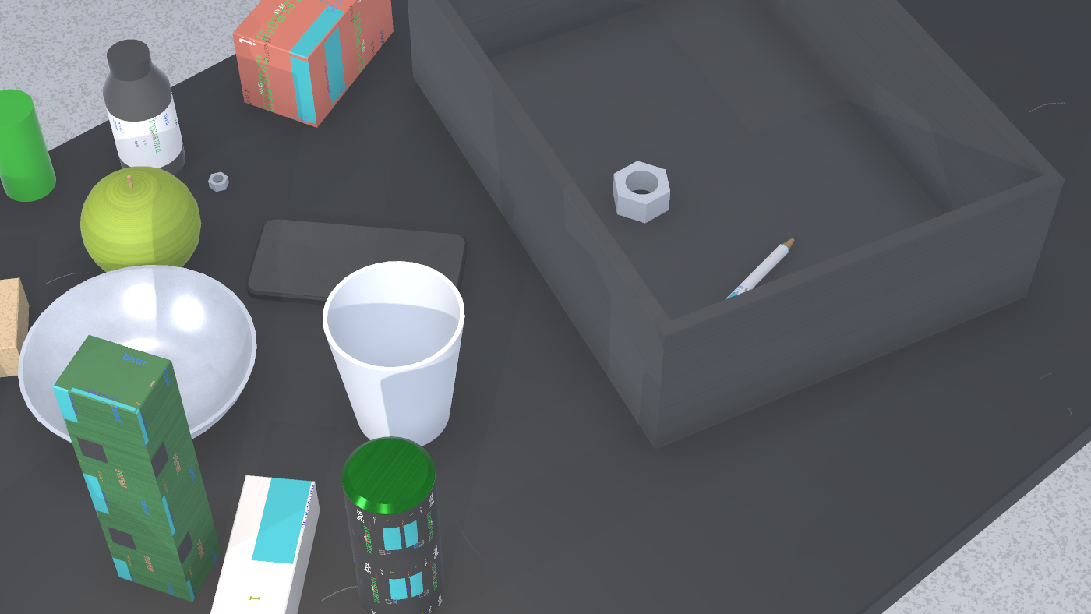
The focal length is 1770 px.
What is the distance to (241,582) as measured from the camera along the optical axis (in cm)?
106.7

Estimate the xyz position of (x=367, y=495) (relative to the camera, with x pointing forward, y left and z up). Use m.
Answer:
(0.989, 0.099, -0.105)

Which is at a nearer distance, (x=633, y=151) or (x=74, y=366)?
(x=74, y=366)

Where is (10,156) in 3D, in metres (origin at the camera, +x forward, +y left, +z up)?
(1.276, 0.386, 0.109)

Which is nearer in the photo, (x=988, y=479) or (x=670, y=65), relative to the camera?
(x=988, y=479)

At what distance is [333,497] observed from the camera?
3.765 ft

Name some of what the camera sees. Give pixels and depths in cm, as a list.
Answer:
- bowl [149, 323]: 122.3 cm
- bottle [142, 109]: 126.9 cm

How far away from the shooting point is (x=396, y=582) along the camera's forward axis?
104.2cm

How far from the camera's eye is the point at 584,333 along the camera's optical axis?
1.226 m

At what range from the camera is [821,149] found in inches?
53.01

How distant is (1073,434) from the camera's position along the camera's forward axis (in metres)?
1.181

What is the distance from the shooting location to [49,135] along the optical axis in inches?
101.72

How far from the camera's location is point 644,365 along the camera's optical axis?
113.2 centimetres

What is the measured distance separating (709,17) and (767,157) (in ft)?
0.535

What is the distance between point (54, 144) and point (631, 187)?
148.5cm

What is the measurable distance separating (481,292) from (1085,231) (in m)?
0.445

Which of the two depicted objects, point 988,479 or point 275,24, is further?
point 275,24

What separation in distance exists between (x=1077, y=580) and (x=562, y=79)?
1073 millimetres
